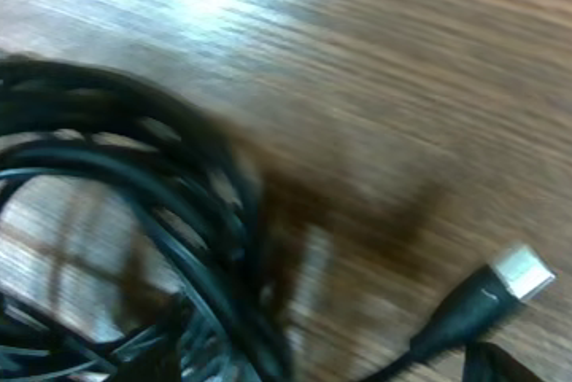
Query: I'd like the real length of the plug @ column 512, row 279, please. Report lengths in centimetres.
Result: 3 cm, roughly.
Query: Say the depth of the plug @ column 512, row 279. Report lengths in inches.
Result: It's about 4 in away.
